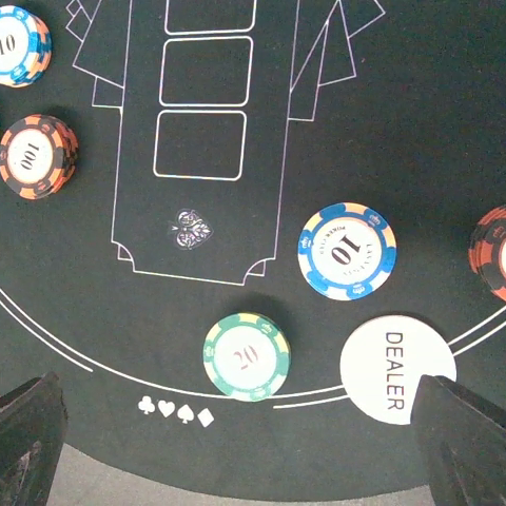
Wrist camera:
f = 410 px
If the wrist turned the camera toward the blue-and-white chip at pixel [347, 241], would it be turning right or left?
right

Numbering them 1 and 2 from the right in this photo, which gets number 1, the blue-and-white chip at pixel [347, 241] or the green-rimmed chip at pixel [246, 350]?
the blue-and-white chip

